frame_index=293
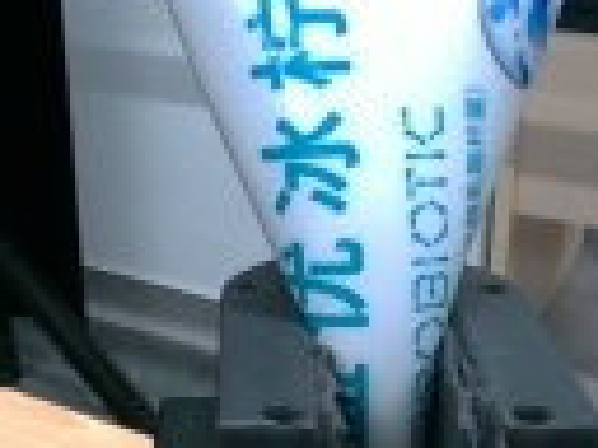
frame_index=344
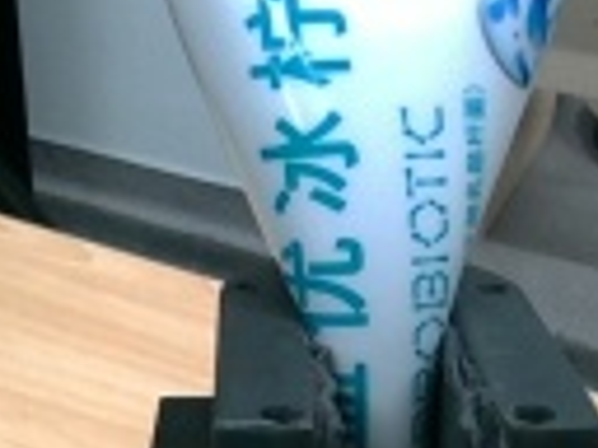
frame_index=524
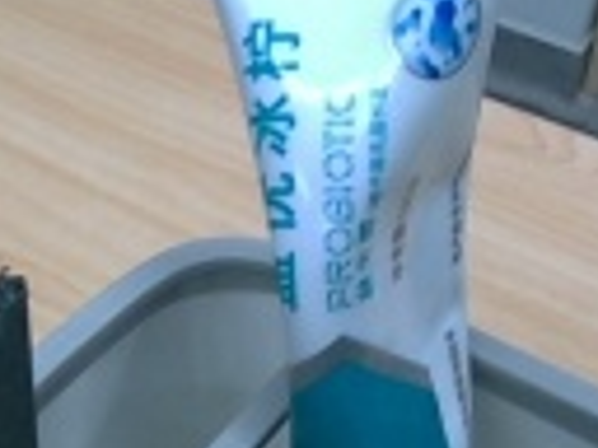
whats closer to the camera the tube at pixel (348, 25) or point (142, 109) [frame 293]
the tube at pixel (348, 25)
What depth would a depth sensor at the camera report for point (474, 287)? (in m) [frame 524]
roughly 0.3 meters
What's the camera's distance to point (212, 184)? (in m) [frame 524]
roughly 0.4 meters
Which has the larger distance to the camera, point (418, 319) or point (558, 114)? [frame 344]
point (558, 114)
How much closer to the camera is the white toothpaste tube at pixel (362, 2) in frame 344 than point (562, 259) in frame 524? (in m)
0.3 meters
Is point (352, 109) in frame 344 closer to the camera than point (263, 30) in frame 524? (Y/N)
Y
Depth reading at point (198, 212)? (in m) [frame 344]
roughly 1.7 meters
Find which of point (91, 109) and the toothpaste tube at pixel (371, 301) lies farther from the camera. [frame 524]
point (91, 109)
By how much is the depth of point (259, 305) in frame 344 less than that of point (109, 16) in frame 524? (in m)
0.4 meters
